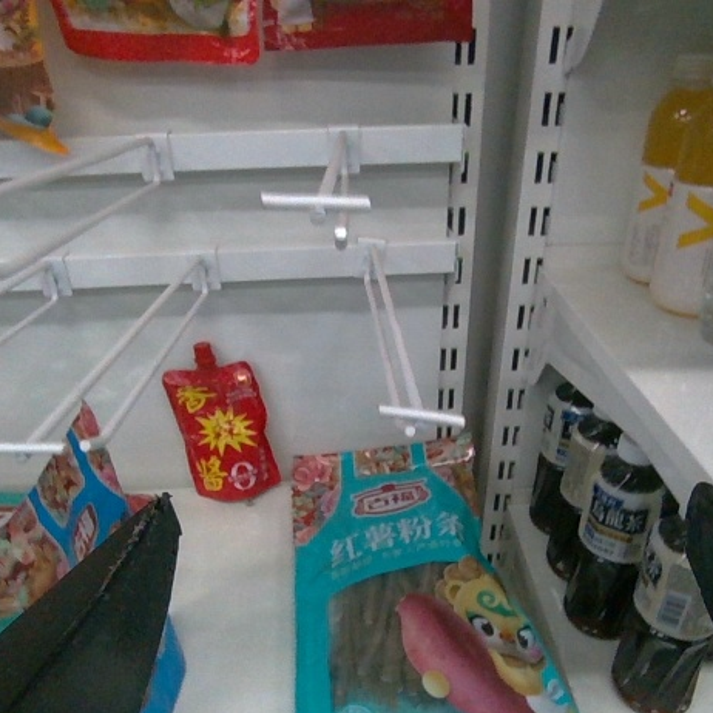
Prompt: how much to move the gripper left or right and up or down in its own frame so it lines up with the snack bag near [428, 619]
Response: It's 3.3cm right and 32.4cm down.

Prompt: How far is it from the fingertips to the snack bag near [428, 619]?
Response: The gap is 40.5cm.

